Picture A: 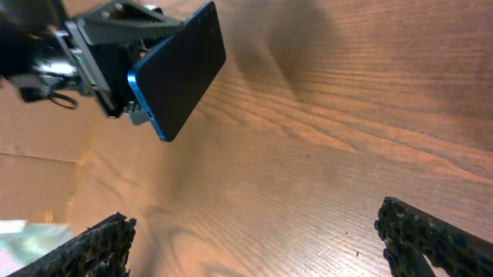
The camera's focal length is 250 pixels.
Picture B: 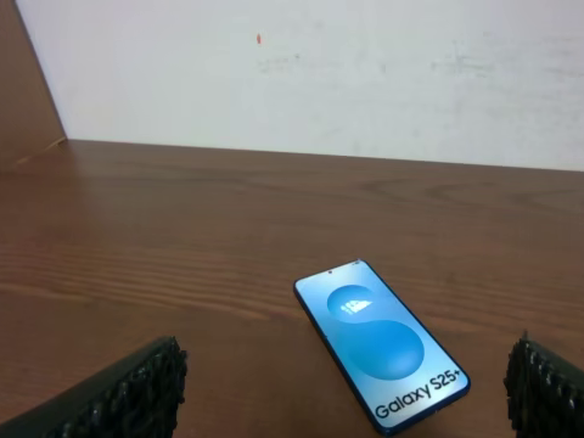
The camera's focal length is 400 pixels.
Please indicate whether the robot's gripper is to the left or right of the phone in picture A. right
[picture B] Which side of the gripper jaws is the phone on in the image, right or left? right
